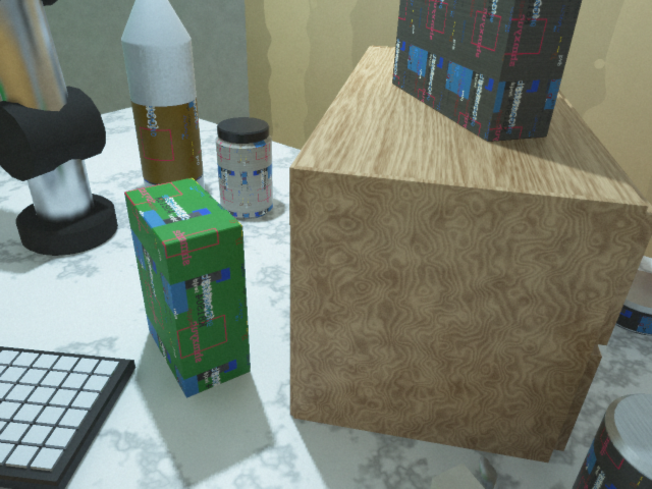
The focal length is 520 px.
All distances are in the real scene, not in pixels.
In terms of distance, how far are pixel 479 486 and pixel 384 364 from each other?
0.346ft

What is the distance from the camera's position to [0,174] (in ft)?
2.811

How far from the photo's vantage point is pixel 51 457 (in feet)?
1.266

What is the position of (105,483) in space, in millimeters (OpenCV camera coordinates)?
(-164, 178, 388)

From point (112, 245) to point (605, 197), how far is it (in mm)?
579

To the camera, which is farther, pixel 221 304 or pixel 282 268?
pixel 282 268

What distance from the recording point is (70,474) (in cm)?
38.8

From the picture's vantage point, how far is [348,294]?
371 millimetres

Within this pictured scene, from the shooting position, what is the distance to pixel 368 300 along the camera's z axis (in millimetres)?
370

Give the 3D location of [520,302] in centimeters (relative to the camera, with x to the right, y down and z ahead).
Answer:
(12.9, 3.8, 34.7)

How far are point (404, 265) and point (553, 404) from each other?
0.526 feet

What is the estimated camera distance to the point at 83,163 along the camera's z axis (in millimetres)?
654

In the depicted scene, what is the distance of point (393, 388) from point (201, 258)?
181mm

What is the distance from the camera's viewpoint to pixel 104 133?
64.8 centimetres

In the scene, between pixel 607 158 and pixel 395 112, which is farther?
pixel 395 112

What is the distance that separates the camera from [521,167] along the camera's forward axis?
0.346 meters

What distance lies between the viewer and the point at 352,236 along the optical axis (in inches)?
13.63

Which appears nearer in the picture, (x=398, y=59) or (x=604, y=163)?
(x=604, y=163)

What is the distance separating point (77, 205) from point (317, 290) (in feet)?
1.393

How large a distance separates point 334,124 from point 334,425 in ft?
0.818

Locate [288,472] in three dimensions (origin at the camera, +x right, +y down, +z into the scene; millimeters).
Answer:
(-29, 176, 402)

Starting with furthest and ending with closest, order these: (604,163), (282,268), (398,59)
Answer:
(282,268)
(398,59)
(604,163)

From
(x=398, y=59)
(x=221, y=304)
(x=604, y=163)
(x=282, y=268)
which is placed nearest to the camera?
(x=604, y=163)
